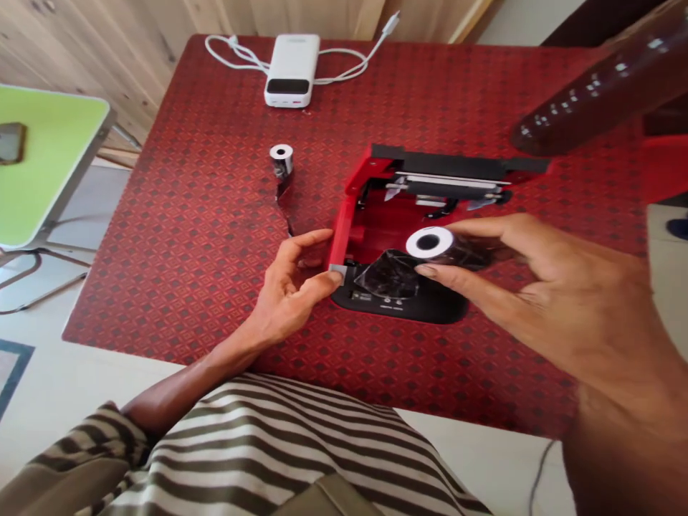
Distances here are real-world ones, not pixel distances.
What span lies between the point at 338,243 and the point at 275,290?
0.088 metres

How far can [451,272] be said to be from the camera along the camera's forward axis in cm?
19.7

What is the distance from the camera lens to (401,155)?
181 mm

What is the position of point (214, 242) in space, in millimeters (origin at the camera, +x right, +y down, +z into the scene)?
(-181, -29, 292)

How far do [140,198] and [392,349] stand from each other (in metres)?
0.455

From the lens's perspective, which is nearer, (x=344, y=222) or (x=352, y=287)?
(x=352, y=287)

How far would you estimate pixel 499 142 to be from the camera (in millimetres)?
416

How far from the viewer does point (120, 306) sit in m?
0.247

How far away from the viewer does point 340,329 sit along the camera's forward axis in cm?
30.6

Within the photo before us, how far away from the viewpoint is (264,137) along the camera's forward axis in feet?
1.119

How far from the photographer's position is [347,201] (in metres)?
0.252

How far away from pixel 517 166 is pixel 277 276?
8.09 inches

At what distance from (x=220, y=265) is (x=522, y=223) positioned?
0.968 ft

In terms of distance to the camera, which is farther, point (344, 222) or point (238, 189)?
point (238, 189)

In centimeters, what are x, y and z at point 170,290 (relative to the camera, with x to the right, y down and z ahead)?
(-23.6, 6.1, 26.7)

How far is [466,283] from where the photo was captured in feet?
0.631

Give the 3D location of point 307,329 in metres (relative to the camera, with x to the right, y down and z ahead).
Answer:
(-0.048, 0.122, 0.298)

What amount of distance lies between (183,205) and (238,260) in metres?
0.142

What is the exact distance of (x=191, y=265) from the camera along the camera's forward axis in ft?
0.915

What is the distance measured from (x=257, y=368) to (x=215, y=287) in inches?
5.96
